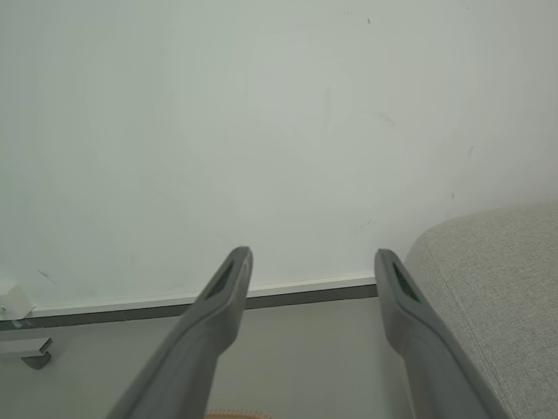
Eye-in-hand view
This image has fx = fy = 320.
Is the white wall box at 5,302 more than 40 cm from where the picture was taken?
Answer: Yes.
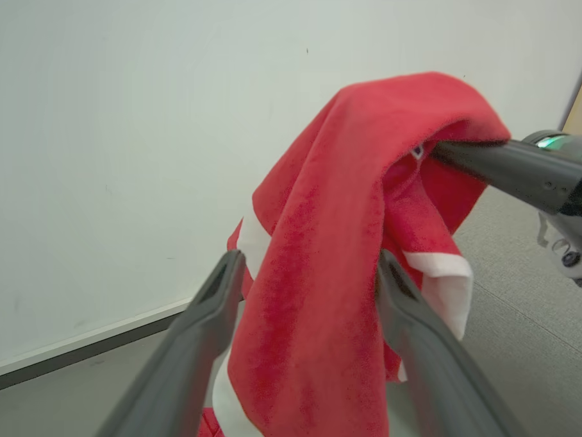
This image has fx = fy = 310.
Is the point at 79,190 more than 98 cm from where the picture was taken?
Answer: No.
